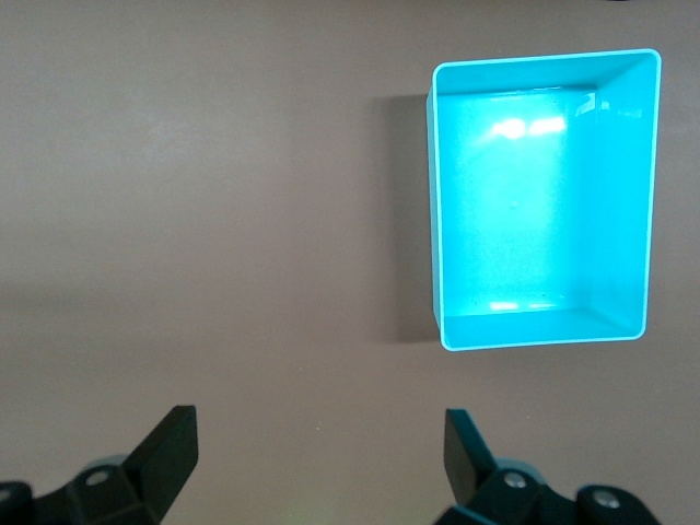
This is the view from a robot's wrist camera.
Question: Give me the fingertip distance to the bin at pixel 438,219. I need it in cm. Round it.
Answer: 38 cm

